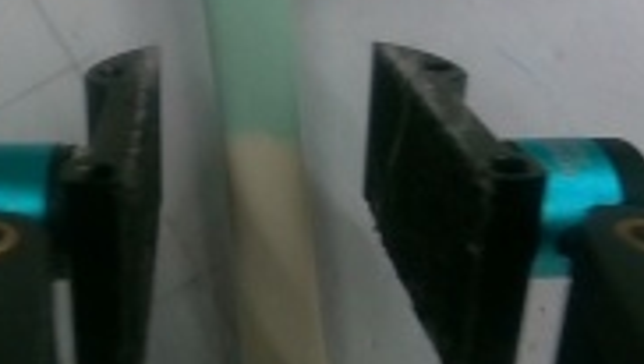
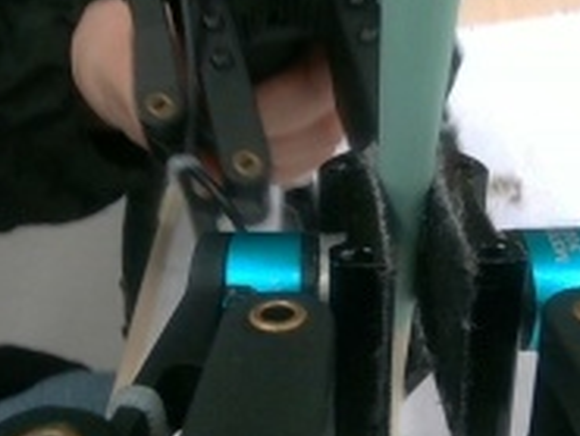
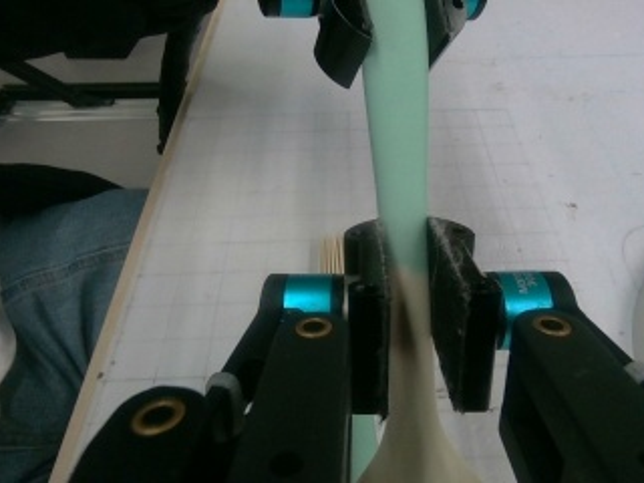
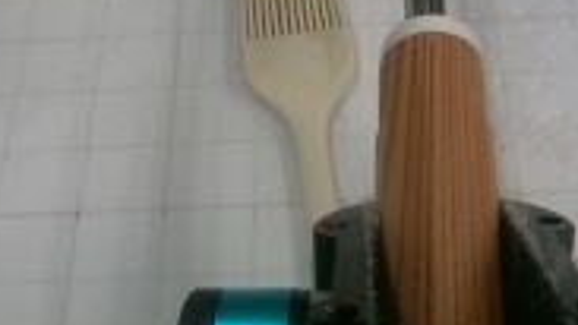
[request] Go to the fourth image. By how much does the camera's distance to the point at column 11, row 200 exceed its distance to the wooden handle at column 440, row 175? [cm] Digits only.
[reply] 11.5
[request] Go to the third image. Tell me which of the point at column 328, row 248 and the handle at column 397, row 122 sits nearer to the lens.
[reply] handle at column 397, row 122
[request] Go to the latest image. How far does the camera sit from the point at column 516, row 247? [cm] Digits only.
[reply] 7.7
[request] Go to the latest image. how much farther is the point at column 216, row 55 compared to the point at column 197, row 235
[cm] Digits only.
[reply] 2.9
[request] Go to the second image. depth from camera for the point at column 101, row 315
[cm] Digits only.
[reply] 130.9
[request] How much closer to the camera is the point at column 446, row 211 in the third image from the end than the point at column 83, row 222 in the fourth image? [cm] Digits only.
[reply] 10.3
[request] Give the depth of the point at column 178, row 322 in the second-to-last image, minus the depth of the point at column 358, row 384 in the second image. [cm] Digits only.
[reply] 14.5
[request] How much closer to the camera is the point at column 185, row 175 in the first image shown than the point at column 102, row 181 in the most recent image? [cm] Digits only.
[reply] 8.1
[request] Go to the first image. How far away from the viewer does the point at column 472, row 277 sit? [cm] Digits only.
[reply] 7.5
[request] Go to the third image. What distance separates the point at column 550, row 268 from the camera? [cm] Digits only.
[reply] 22.9
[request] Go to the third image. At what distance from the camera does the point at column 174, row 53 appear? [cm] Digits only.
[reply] 38.1
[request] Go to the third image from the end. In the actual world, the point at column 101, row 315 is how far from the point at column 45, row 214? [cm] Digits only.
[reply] 103.0
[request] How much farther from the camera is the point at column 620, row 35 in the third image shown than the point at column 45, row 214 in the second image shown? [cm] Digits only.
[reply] 4.9
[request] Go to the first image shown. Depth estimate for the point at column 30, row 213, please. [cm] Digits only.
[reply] 7.1
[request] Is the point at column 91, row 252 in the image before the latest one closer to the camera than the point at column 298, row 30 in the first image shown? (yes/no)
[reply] No
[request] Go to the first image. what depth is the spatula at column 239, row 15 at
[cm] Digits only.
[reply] 10.4
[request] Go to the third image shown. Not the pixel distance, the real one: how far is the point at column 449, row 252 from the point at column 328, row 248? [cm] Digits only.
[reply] 15.9
